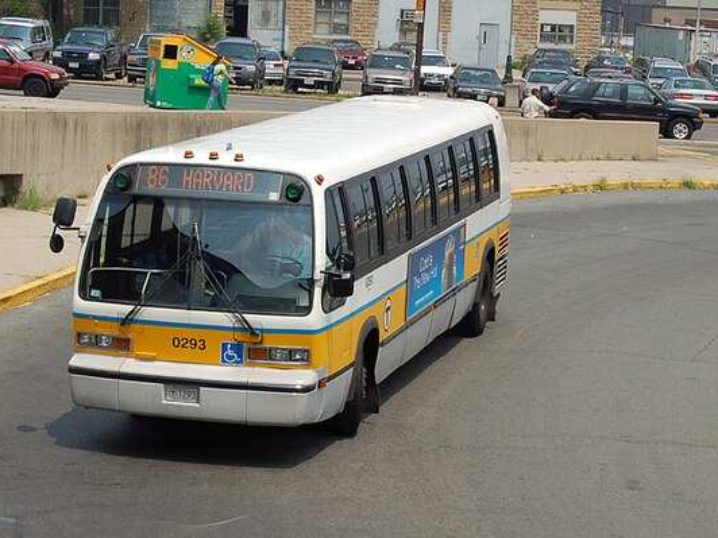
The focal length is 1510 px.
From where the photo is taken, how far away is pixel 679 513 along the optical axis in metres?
9.13

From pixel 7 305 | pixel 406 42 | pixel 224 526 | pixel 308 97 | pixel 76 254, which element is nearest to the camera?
pixel 224 526

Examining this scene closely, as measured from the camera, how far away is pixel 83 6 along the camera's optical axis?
77.1 metres

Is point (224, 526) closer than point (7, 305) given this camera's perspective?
Yes

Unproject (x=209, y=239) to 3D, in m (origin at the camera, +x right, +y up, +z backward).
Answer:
(-0.98, 0.20, -9.96)

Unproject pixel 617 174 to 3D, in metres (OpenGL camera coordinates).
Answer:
(5.12, 1.87, -30.00)

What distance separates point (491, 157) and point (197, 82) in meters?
18.6

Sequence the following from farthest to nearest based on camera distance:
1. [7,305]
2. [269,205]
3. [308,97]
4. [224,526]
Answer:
[308,97]
[7,305]
[269,205]
[224,526]

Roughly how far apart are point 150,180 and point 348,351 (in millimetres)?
1791

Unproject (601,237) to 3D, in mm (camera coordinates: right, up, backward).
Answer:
(3552, 455, -22200)

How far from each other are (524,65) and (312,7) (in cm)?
1132

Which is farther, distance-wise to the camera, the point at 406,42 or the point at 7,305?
the point at 406,42

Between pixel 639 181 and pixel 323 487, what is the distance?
20.8 metres

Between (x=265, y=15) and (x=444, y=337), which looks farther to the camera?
(x=265, y=15)

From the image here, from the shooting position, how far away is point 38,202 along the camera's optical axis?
20219 millimetres

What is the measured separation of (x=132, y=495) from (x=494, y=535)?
220cm

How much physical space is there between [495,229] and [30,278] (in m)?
4.92

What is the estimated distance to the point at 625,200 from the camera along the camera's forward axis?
27.2 metres

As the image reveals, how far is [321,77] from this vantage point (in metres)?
49.5

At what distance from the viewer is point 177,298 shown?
988 cm

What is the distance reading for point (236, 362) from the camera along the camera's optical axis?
384 inches

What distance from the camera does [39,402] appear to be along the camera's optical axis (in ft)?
37.2

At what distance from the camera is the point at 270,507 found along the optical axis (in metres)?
8.90
